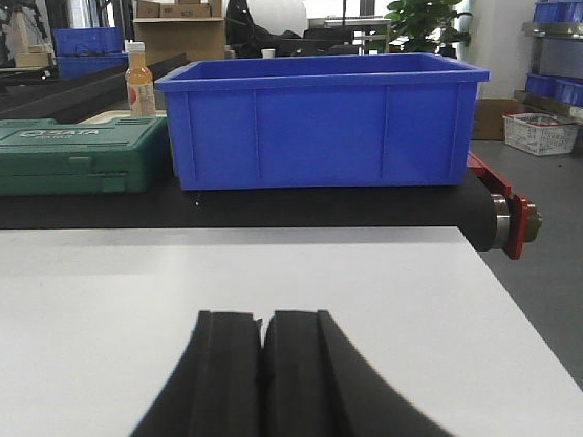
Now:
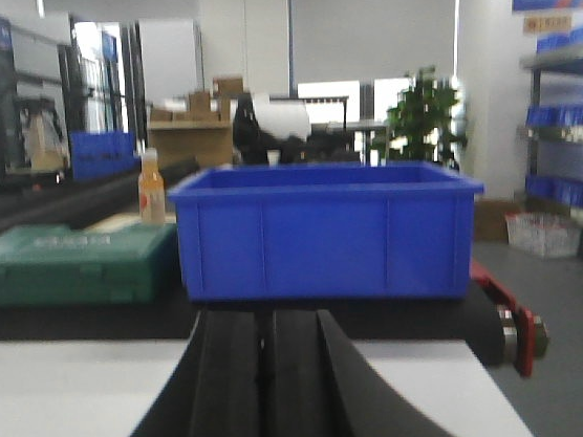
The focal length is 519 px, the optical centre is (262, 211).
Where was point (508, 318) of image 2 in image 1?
[501, 204]
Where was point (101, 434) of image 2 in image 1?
[98, 312]
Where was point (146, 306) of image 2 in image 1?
[138, 196]
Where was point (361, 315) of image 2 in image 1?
[355, 204]
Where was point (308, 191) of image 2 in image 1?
[304, 74]
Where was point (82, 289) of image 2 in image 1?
[72, 179]
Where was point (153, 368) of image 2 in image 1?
[147, 252]
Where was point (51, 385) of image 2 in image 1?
[47, 269]
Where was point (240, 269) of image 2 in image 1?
[233, 159]
